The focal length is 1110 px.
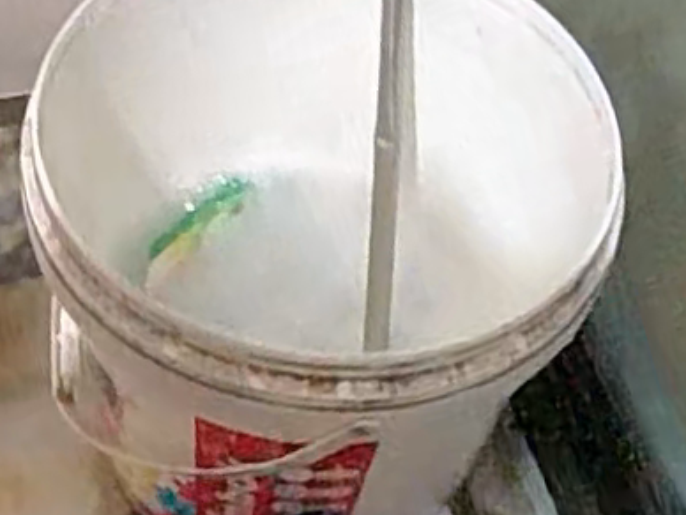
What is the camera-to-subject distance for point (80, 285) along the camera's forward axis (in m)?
0.509

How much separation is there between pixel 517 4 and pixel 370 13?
11.9cm

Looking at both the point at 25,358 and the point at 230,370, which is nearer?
the point at 230,370

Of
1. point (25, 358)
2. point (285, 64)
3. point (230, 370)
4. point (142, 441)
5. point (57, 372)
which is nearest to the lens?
point (230, 370)

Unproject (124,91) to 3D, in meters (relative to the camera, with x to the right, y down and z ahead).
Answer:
(-0.156, -0.119, 0.785)

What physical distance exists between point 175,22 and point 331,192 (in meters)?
0.187

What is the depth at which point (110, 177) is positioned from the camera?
0.843 m

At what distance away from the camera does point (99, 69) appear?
770 millimetres

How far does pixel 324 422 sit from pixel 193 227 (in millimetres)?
305

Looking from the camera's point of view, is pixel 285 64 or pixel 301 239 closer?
pixel 285 64

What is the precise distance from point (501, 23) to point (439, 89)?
0.214ft

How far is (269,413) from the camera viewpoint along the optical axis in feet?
1.663

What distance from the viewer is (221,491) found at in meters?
0.620

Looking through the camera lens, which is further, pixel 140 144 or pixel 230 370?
pixel 140 144

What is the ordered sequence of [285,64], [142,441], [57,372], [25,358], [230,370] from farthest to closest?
1. [25,358]
2. [285,64]
3. [57,372]
4. [142,441]
5. [230,370]

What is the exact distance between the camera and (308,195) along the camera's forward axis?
852mm

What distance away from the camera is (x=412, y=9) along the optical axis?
682 mm

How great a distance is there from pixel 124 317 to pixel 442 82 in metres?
0.293

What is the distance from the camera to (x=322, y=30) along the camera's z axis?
29.25 inches

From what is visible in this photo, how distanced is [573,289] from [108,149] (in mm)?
426

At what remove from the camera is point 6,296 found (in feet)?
2.790

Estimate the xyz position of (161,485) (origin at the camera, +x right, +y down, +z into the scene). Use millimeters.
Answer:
(-108, 136, 666)

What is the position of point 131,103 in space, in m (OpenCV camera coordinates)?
(-0.152, -0.111, 0.794)
